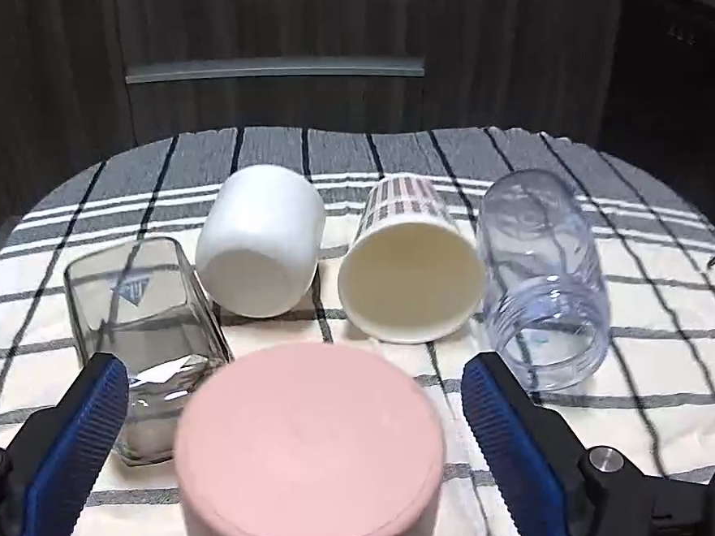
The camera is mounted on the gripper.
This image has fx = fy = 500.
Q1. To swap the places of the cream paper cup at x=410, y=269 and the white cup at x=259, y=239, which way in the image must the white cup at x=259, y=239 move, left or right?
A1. right

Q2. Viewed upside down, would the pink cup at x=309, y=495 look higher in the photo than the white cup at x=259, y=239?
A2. yes

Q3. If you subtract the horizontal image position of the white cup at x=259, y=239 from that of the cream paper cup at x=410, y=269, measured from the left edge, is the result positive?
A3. yes

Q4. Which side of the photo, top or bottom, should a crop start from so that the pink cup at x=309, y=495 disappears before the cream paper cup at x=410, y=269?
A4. bottom

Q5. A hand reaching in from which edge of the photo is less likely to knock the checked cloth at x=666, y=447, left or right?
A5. left

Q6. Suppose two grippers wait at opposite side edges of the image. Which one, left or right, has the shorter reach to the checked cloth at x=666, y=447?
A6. right

